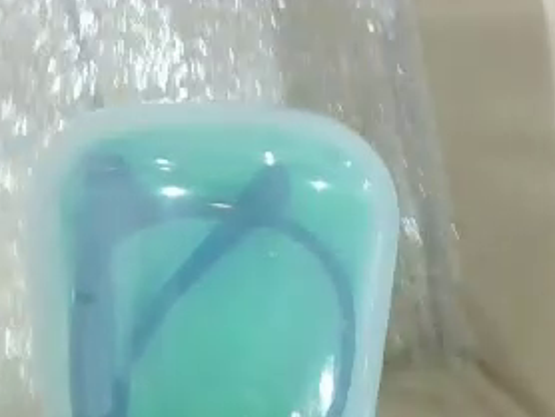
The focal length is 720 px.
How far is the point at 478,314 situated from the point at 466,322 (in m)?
0.011

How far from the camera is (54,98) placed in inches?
9.89

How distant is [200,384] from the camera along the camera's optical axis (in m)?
0.120

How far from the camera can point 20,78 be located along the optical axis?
246 mm

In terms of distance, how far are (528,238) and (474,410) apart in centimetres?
8.1

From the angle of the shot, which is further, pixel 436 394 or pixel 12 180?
pixel 436 394

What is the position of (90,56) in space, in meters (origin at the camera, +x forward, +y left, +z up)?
(0.252, 0.067, 0.056)

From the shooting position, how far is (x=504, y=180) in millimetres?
251

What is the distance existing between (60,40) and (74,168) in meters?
0.148

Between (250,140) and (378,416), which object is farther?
(378,416)

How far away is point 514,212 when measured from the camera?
25.1cm

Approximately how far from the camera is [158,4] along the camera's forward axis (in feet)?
0.834

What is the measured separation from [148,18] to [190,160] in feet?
0.507

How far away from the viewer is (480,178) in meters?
0.264

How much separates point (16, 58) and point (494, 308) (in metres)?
0.205

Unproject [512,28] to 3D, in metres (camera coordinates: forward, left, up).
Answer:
(0.223, -0.076, 0.060)

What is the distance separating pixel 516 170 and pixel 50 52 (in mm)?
169

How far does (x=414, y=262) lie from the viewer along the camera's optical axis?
0.996 feet

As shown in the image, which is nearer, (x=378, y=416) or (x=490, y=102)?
(x=490, y=102)

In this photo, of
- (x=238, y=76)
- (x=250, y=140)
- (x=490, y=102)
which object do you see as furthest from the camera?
(x=238, y=76)

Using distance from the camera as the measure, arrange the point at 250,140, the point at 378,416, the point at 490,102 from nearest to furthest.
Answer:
the point at 250,140
the point at 490,102
the point at 378,416

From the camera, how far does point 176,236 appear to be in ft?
0.385

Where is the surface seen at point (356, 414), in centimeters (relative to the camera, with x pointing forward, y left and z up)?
(12.4, -1.4, -3.6)
